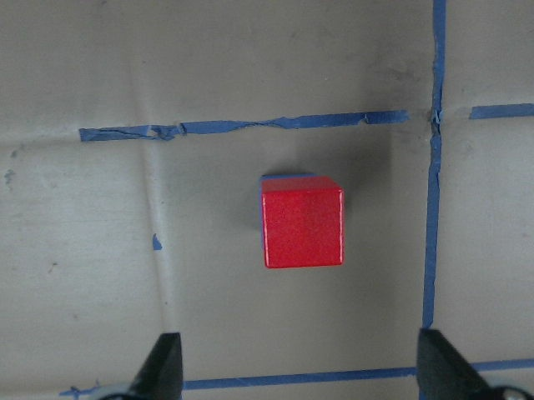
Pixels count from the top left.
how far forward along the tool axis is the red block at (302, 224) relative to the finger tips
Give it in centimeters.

Ignoring sideways offset, the red block at (302, 224) is ahead of the fingertips along the approach axis by 9.8 cm.

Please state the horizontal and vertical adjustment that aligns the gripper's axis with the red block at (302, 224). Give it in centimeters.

To line the gripper up with the red block at (302, 224) in its own frame, it should move 1.0 cm right and 3.1 cm up.

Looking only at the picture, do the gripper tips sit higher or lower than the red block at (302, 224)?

The gripper tips are lower in the picture.

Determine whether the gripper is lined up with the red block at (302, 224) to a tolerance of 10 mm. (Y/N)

N

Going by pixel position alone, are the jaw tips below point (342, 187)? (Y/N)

Y.

